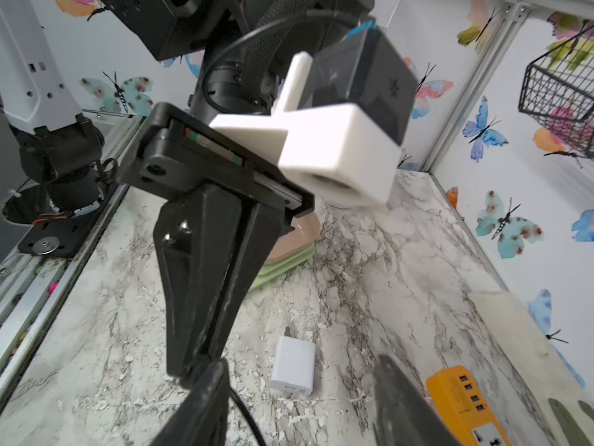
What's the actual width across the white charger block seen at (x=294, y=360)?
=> 4.8 centimeters.
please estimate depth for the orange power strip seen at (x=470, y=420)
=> 32.0 centimeters.
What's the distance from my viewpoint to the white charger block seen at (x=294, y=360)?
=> 32.9 centimeters.
